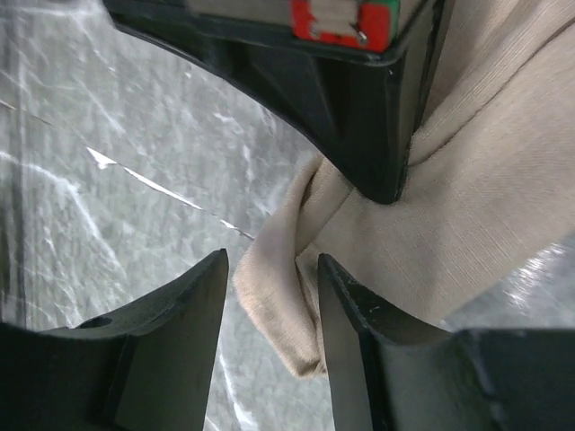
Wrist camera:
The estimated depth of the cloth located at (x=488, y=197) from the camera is 13 cm.
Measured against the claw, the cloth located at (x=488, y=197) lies right.
